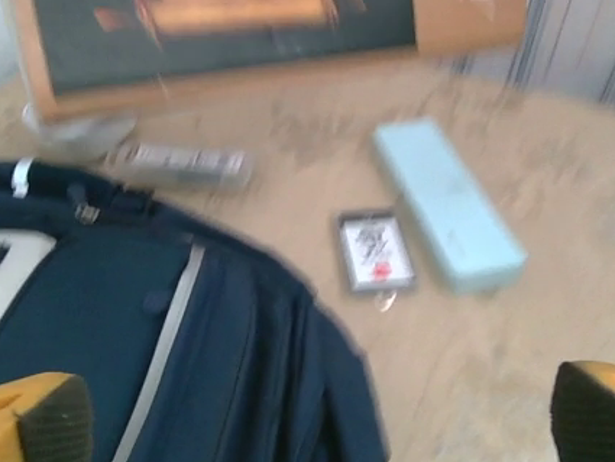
### Find the distance between the grey-white bar seen at (180,161) and the camera. (in cm) Roughly is fine. Don't use digits.
fifty-three centimetres

### Say whether the point at (178,461) sits closer to the lens than the point at (211,148) does. Return a boolean.
true

### Which is closer to the camera if you compare the point at (531,52) and the point at (262,155)?
the point at (262,155)

### Along the viewing direction, how far away is the point at (596,23) in cm? Roughly is fine. Don't use digits.
sixty-five centimetres

### Figure out whether the point at (459,184) or the point at (343,132) is nearer the camera.
the point at (459,184)

### Could you tell me how far apart the grey-white bar seen at (180,161) and the point at (178,461) really are in cm? Roughly is fine. Don't use digits.
thirty-one centimetres

